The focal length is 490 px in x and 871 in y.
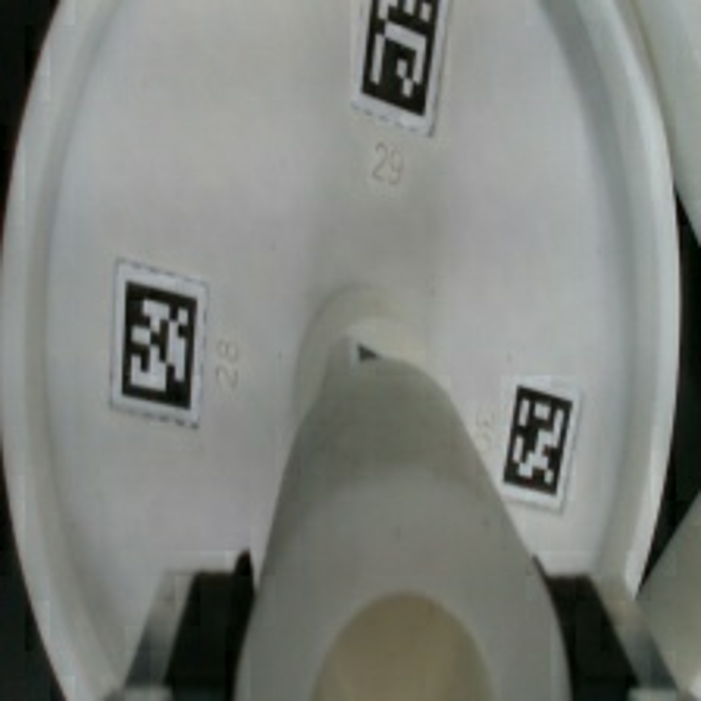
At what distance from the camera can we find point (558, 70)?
153mm

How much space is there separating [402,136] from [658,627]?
13.9 centimetres

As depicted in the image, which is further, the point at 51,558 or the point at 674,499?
the point at 674,499

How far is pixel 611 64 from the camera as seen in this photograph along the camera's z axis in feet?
0.503

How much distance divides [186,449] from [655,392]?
6.22 inches

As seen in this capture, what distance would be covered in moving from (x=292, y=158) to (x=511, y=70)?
6.9 cm

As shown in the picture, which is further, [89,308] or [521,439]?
[521,439]

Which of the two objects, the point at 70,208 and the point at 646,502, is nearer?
the point at 70,208

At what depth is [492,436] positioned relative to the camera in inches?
6.79

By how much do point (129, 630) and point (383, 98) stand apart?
127mm

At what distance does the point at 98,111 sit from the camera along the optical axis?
140 millimetres

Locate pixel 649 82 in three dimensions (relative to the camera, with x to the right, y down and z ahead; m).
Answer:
(0.092, -0.046, 0.155)

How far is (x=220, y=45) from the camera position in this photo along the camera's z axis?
14.3 cm

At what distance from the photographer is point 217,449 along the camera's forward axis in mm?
160

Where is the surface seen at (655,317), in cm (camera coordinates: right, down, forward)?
(10.1, -0.5, 16.8)

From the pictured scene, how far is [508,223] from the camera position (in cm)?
16.2

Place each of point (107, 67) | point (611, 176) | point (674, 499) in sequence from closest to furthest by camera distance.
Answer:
1. point (107, 67)
2. point (611, 176)
3. point (674, 499)

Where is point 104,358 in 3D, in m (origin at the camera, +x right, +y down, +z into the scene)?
(-0.076, 0.002, 0.151)

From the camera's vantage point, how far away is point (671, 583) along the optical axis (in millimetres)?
185

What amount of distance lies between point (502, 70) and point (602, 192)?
1.61 inches

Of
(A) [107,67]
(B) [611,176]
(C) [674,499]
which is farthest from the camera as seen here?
(C) [674,499]

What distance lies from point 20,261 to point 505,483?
15.7 cm

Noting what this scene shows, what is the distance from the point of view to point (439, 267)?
0.161 meters
